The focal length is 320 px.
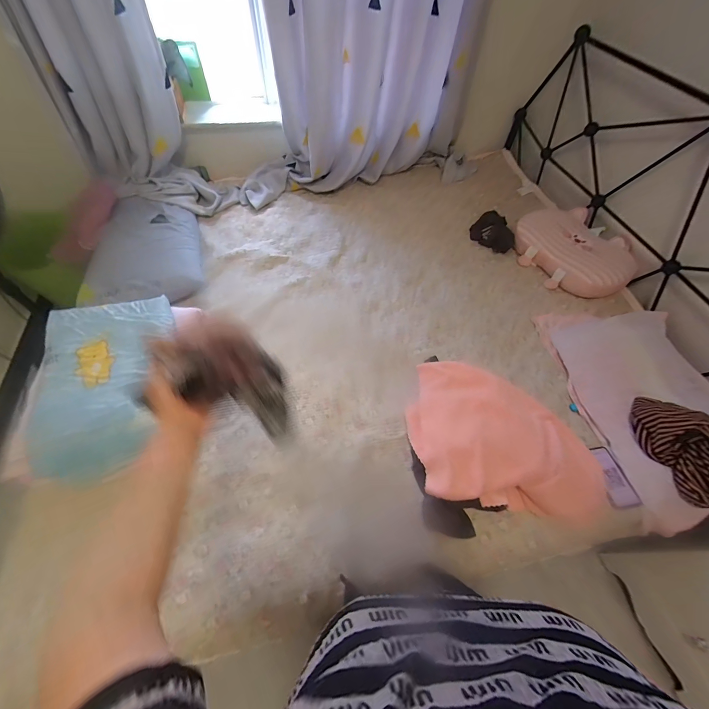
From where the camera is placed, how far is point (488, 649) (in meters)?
0.248

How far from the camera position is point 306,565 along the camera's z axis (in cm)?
74.3

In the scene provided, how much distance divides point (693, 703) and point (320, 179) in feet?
7.183

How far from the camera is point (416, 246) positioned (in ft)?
4.279

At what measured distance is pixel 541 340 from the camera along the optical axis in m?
1.096

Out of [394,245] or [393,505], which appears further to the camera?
[394,245]

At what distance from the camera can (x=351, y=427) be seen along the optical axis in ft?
3.126

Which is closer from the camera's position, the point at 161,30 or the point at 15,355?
the point at 161,30

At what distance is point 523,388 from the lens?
39.28 inches

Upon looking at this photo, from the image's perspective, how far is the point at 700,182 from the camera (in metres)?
0.935

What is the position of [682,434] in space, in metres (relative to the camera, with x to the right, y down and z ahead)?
(0.828, 0.201, 0.800)

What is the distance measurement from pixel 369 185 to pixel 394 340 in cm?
89.2

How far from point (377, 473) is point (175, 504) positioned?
0.594m

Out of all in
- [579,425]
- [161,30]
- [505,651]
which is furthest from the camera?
[161,30]

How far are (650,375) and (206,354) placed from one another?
1152 mm

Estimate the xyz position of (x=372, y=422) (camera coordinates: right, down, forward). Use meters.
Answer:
(0.054, 0.202, 0.947)

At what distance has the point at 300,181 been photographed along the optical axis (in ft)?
4.782

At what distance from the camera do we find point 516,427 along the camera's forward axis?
0.871m

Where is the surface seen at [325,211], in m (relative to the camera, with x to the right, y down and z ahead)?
(-0.130, -0.642, 1.428)

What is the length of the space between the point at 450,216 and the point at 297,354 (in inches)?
36.67

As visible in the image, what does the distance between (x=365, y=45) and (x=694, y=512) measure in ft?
5.671

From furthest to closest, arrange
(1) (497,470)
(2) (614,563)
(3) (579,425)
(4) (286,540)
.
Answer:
(2) (614,563) → (3) (579,425) → (1) (497,470) → (4) (286,540)

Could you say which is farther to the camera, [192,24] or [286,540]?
[192,24]
